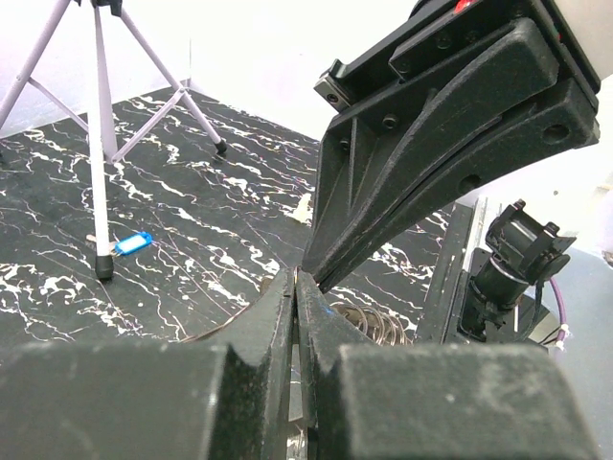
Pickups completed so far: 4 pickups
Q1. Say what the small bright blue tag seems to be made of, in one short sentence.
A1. The blue tag seems to be made of plastic.

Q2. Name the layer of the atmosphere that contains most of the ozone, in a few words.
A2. The stratosphere

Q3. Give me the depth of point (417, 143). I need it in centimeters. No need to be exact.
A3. 14 cm or so.

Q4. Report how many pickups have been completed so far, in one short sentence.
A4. So far, 4 pickups have been completed.

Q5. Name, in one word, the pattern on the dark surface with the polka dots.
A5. Marbled

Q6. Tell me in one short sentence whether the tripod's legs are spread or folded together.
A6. The tripod's legs are spread apart.

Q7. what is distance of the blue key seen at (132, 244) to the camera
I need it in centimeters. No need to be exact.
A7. 48 cm.

